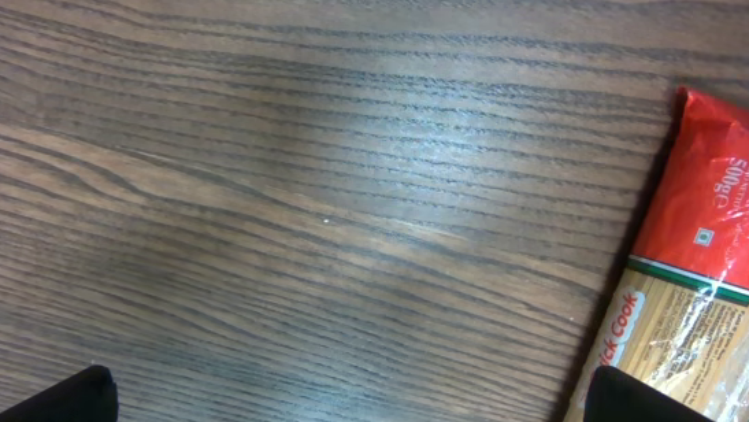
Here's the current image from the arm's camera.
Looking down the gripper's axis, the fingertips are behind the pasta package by 2.5 inches.
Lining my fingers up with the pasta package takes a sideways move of 5.2 inches right.
